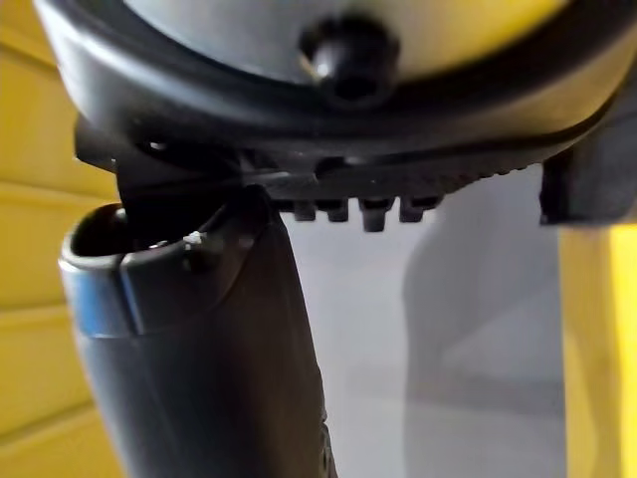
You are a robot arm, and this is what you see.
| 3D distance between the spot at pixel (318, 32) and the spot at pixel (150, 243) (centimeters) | 5.9 |
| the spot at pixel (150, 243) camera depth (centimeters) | 7.3 |
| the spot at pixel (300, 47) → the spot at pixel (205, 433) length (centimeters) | 7.6 |
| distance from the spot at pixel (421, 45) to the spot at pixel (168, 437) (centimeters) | 8.9 |
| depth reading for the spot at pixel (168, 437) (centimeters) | 6.2 |
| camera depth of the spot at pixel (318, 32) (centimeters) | 4.8 |
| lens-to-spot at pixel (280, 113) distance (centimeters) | 5.4 |
